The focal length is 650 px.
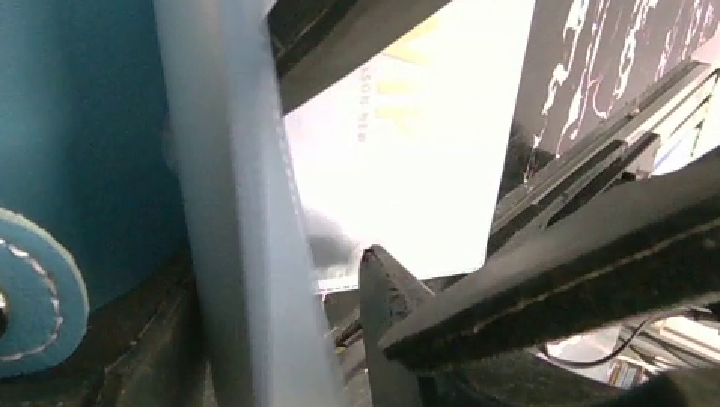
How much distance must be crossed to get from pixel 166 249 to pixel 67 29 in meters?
0.05

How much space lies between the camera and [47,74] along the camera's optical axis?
0.09 m

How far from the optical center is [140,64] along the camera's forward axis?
0.326ft

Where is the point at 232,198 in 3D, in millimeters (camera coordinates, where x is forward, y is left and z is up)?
(87, 17, 1)

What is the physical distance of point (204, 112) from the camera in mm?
85

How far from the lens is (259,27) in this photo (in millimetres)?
79

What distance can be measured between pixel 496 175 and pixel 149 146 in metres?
0.09

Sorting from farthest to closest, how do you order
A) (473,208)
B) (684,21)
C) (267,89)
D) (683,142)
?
1. (683,142)
2. (684,21)
3. (473,208)
4. (267,89)

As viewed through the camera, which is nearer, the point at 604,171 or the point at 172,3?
the point at 172,3

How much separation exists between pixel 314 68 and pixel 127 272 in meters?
0.06

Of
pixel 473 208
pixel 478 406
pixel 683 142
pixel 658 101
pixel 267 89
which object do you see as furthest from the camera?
pixel 683 142

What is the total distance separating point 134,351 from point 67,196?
0.107 feet

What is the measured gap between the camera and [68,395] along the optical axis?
61 mm

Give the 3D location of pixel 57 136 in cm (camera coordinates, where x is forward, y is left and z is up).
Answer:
(9.5, 4.6, 1.0)

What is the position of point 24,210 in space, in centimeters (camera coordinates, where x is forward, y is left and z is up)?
(9.6, 5.2, -0.1)

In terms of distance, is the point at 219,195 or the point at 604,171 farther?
the point at 604,171

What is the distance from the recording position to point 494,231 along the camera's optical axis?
31.6 cm

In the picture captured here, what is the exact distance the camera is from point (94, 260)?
0.362 ft

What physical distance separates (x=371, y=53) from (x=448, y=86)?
54mm

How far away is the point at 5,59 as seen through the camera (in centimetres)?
8.4

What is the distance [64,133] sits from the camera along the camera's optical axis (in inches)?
3.75

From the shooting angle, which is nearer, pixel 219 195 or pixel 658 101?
pixel 219 195

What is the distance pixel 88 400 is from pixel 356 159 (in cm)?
8.9
